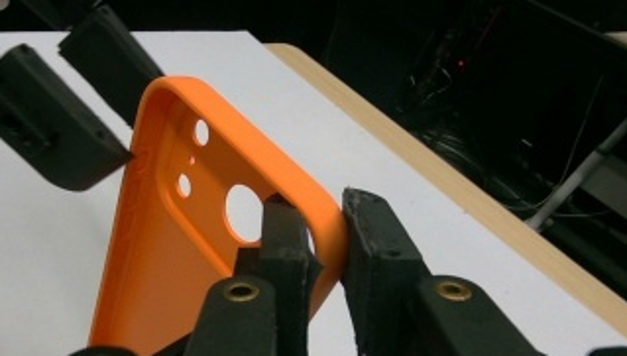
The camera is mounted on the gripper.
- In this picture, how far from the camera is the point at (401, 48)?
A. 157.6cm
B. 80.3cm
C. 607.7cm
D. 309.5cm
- A
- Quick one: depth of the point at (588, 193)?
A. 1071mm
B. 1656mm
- B
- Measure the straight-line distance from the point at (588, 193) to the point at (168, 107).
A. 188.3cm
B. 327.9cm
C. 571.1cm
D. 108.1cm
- A
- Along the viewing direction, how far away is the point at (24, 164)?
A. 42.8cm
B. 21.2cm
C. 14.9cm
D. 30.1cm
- D
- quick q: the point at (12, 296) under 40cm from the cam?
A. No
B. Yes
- B
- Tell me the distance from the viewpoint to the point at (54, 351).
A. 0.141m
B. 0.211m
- B
